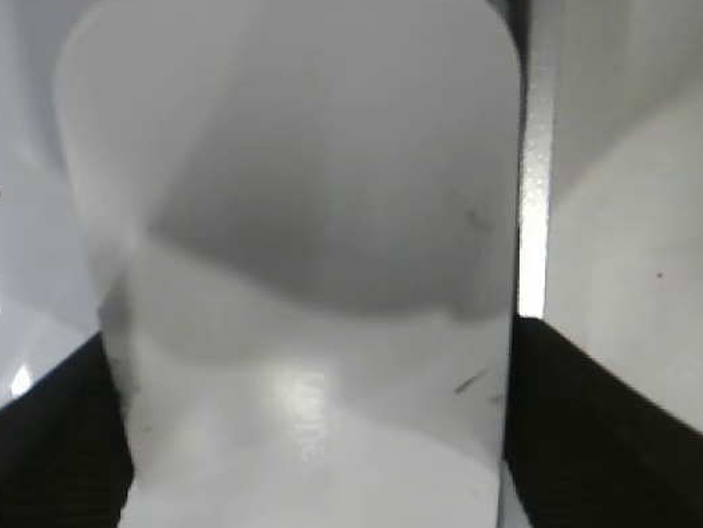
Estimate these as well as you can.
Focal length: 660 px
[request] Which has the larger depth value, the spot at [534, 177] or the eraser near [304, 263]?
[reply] The spot at [534, 177].
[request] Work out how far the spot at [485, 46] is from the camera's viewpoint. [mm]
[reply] 86 mm.
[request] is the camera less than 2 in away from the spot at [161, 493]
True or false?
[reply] False.
